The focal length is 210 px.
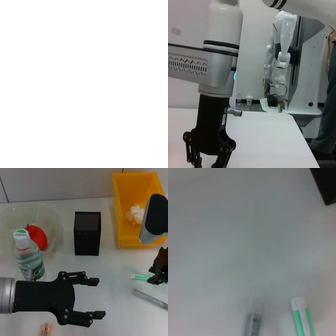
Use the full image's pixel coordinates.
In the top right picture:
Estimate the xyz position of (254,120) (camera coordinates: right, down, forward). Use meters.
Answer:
(0.007, 0.116, 0.667)

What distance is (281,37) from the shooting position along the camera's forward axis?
181.5cm

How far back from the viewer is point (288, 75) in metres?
2.012

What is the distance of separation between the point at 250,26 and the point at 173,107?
1982 mm

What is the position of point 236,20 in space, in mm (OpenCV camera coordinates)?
(-21, -89, 298)

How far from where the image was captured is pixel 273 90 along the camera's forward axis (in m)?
2.436

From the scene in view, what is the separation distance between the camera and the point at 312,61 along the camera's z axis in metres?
1.967

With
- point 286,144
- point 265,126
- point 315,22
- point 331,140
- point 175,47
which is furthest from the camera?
point 315,22

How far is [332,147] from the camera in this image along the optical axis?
1648 millimetres

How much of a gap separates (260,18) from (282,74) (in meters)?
1.021

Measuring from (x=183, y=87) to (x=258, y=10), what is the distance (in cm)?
201.5

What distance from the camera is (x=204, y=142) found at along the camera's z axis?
32.0 centimetres

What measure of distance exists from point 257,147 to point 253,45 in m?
2.166

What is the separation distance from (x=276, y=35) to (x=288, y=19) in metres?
0.248

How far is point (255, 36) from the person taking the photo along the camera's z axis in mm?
2575

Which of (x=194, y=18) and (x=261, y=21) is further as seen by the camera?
(x=261, y=21)

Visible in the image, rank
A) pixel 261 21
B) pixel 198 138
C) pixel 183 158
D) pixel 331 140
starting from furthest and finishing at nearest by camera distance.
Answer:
pixel 261 21 > pixel 331 140 > pixel 183 158 > pixel 198 138

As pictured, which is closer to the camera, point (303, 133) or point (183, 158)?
point (183, 158)

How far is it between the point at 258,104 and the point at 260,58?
0.646 metres

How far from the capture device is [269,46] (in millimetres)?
2215

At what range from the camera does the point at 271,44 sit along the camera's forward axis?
2161 mm

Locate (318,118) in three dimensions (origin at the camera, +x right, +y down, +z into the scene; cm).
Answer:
(61.8, 32.3, 204.2)

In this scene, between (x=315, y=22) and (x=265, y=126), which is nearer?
(x=265, y=126)
